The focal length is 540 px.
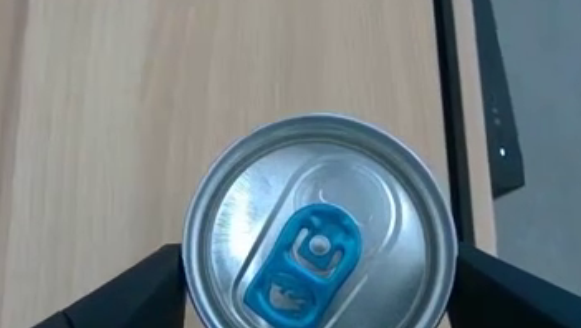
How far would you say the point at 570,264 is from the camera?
1.20 m

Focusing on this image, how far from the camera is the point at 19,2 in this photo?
292mm

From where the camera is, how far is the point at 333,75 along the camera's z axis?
0.26m

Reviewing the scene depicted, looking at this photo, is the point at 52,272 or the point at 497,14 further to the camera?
the point at 497,14

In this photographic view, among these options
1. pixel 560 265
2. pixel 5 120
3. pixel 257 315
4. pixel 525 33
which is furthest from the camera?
pixel 525 33

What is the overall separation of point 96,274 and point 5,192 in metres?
0.08

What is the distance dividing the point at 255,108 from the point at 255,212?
0.15 m

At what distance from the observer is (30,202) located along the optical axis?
227 mm

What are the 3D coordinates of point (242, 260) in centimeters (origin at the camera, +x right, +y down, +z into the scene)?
(-0.9, 1.8, 10.0)

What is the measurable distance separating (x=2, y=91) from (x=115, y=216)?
110 mm

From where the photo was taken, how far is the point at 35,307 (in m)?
0.22

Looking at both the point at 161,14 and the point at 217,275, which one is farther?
the point at 161,14

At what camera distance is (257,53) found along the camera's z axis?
0.26 m

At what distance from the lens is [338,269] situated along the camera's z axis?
0.324 ft

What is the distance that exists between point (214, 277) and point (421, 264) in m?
0.04

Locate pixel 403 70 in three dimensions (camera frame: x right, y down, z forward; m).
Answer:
(0.055, -0.046, 0.265)

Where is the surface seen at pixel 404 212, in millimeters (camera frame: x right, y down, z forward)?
(22, 9, 104)

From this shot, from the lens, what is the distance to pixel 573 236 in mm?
1218

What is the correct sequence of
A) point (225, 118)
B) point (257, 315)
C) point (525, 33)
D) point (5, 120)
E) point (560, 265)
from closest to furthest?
point (257, 315) → point (225, 118) → point (5, 120) → point (560, 265) → point (525, 33)

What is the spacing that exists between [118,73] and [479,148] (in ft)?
0.65

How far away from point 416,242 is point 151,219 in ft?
0.51

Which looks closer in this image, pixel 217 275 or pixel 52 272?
pixel 217 275

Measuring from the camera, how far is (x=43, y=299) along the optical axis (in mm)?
219
